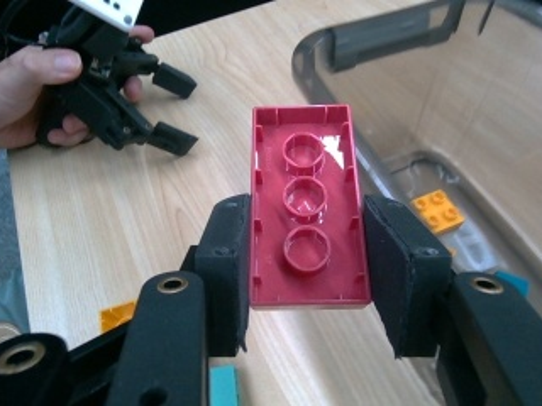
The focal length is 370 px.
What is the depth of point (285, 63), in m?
0.415
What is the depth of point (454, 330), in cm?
6.7
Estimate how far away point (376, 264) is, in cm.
8.9
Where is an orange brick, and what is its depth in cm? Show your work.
Pixel: (437, 208)
Opposite edges: (425, 194), (452, 229)
Span in the image = √((452 - 425)² + (229 - 194)²) = 44 px
Physical span ≈ 3.3 cm
Distance = focal length · physical span / span in the image = 370 · 3.3 / 44 = 27.8 cm
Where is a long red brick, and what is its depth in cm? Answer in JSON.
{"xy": [307, 203], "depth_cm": 10.9}
